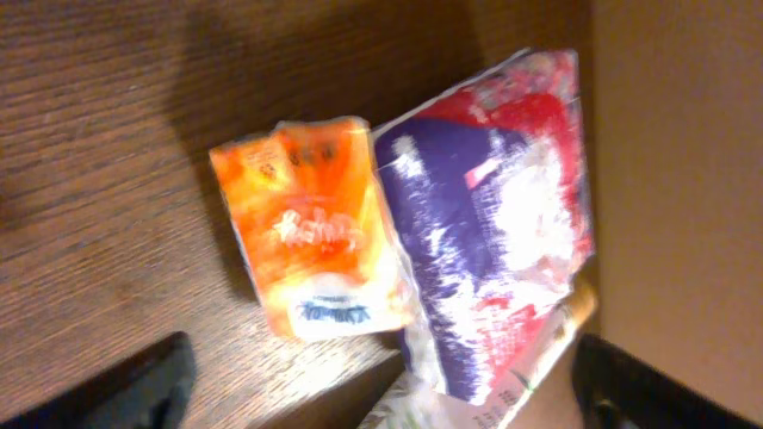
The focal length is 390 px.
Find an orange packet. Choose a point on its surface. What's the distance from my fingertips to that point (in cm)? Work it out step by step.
Where the fingertips would meet: pixel (377, 355), depth ~ 9.5 cm
Orange packet: pixel (303, 194), depth ~ 13.6 cm
Forward = object depth - fingertip depth = 13.6 - 9.5 = 4.1 cm
Right of the fingertips ~ -2.6 cm
Down from the fingertips ~ -4.1 cm
Straight-line distance = sqrt(forward**2 + right**2 + down**2) = sqrt(4.1**2 + (-2.6)**2 + (-4.1)**2) = 6.4 cm
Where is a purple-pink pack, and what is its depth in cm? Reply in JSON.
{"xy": [481, 160], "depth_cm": 14.8}
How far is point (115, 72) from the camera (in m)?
0.120
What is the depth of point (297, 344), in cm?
17.5
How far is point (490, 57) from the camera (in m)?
0.232
